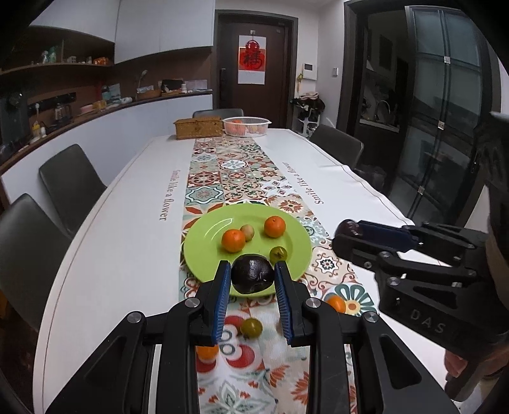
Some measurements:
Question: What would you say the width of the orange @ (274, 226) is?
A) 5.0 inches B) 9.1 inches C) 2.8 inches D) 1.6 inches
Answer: D

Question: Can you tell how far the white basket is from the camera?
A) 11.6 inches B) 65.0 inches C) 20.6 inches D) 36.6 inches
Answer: D

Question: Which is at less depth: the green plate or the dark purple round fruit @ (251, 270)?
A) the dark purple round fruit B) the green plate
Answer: A

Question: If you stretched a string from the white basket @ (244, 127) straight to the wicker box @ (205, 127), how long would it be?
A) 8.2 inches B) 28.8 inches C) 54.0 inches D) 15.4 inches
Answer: A

